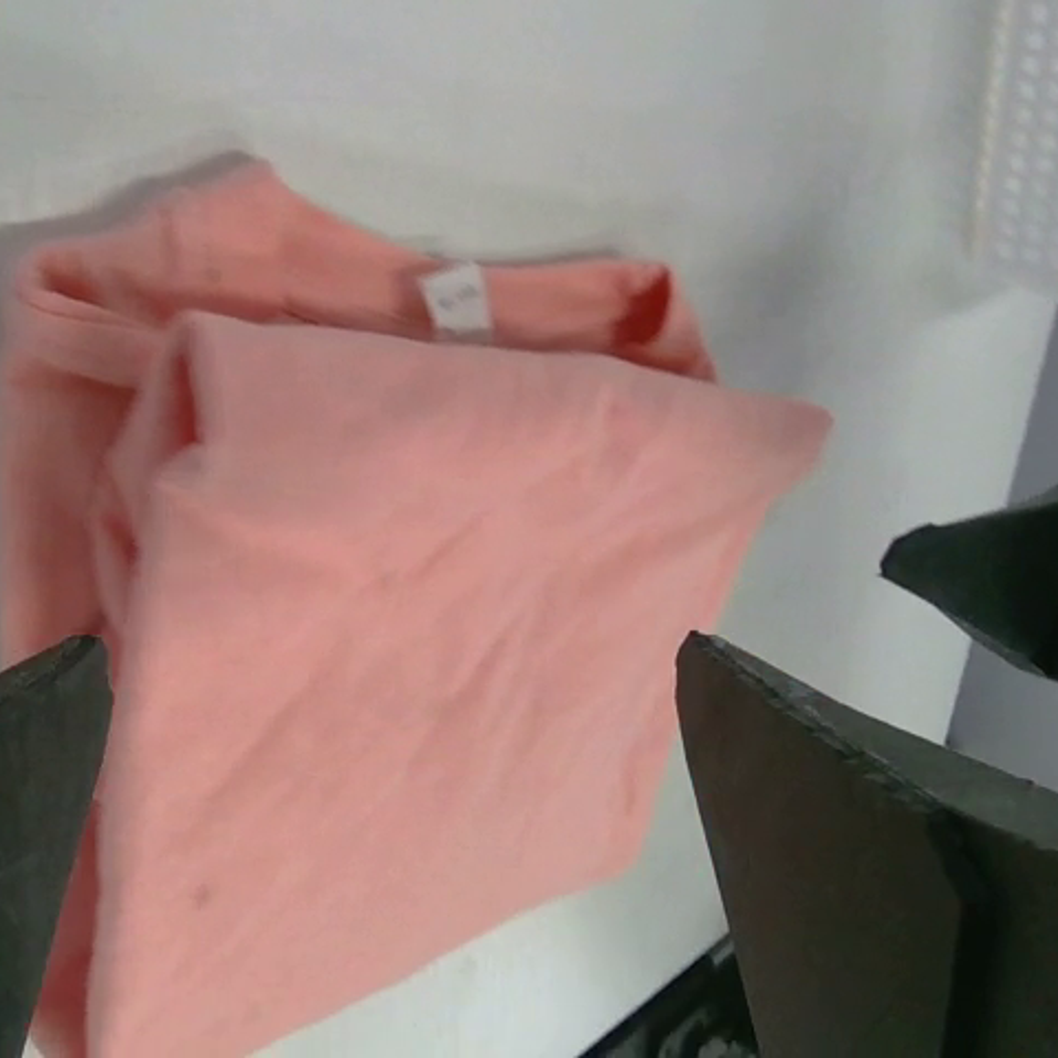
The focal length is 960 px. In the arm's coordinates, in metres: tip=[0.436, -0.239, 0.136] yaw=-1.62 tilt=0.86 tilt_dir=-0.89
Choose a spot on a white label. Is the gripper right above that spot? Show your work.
White label: pixel (455, 285)
Spot straight below the gripper: (153, 531)
Gap right in the picture ≈ 0.107 m
Gap up in the picture ≈ 0.044 m
Picture right, in the arm's axes = (cos(yaw), sin(yaw)) = (cos(-1.62), sin(-1.62)) = (-0.049, -0.999)
Picture up, in the arm's axes = (-sin(yaw), cos(yaw)) = (0.999, -0.049)
Move = gap right × picture right + gap up × picture up = 0.107 × (-0.049, -0.999) + 0.044 × (0.999, -0.049) = (0.039, -0.109) m
Target = tip + move = (0.436, -0.239) + (0.039, -0.109) = (0.475, -0.348) m
Length of the move = √(0.039² + (-0.109)²) = 0.116 m
Lined up (within 0.02 m)? 0.116 ≥ 0.02, so no
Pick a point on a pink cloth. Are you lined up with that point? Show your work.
Pink cloth: pixel (391, 538)
Spot straight below the gripper: (153, 531)
Gap right in the picture ≈ 0.067 m
Gap up in the picture ≈ -0.017 m
Picture right, in the arm's axes = (cos(yaw), sin(yaw)) = (cos(-1.62), sin(-1.62)) = (-0.049, -0.999)
Picture up, in the arm's axes = (-sin(yaw), cos(yaw)) = (0.999, -0.049)
Move = gap right × picture right + gap up × picture up = 0.067 × (-0.049, -0.999) + (-0.017) × (0.999, -0.049) = (-0.020, -0.066) m
Target = tip + move = (0.436, -0.239) + (-0.020, -0.066) = (0.416, -0.305) m
Length of the move = √((-0.020)² + (-0.066)²) = 0.069 m
Lined up (within 0.02 m)? 0.069 ≥ 0.02, so no
